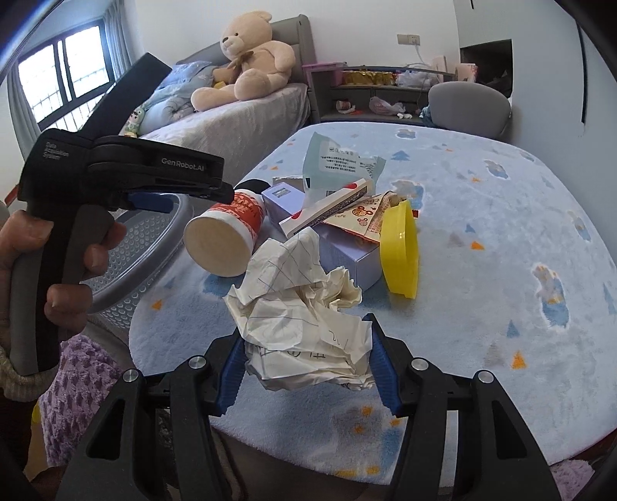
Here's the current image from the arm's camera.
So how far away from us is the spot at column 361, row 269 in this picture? 17.2 centimeters
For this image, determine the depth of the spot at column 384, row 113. 111.5 centimeters
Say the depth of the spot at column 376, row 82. 130.8 centimeters
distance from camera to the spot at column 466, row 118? 64.0 centimeters
